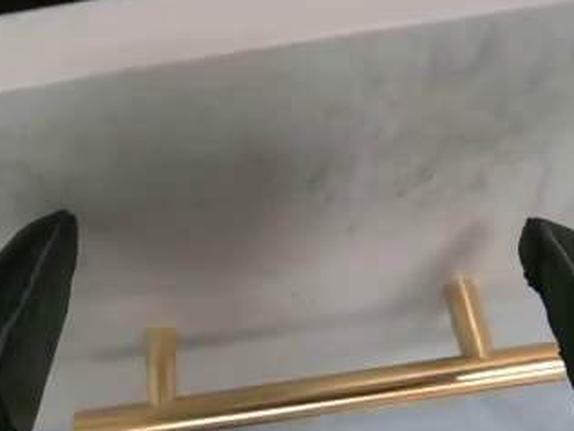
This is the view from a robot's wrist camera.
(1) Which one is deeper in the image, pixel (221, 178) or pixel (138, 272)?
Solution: That's pixel (138, 272).
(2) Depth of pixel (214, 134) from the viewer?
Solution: The depth is 117mm.
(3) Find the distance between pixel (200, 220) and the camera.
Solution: The camera is 137mm from pixel (200, 220).
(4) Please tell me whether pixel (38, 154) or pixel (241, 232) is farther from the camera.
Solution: Pixel (241, 232) is farther.
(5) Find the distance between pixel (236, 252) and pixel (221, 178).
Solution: The distance is about 30mm.
